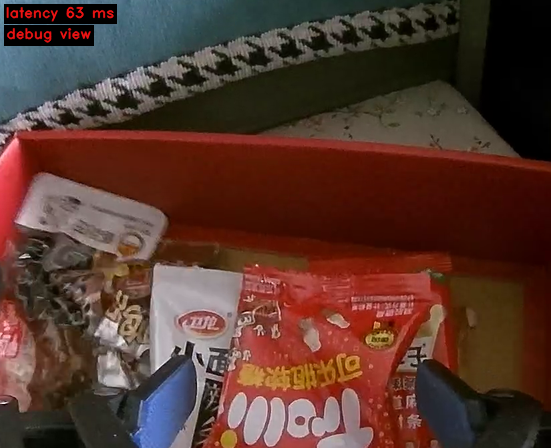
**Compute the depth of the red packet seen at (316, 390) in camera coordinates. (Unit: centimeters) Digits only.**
16.6

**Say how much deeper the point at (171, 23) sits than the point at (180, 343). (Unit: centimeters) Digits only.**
3.0

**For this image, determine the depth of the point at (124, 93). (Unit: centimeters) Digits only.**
24.1

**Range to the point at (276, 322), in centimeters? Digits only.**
18.3

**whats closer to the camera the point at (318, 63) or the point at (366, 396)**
point at (366, 396)

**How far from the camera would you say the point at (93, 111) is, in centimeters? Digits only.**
24.5

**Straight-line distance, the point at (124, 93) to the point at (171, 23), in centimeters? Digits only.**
4.3

